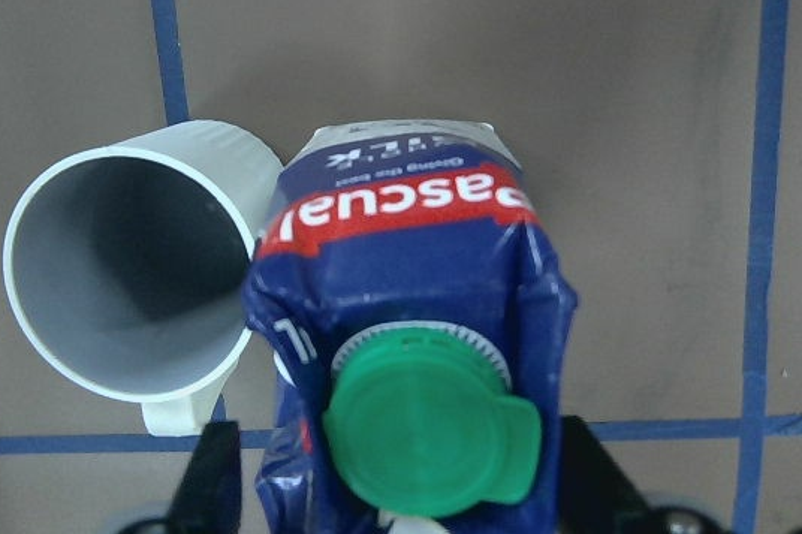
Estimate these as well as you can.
TCP lateral offset to the green cap near (431, 439)	Right: 0.3 cm
lateral correction for the cup near (129, 240)	Left
viewer distance to the green cap near (431, 439)	11.2 cm
the cup near (129, 240) up/down from approach axis (gripper frame)	Up: 2.4 cm
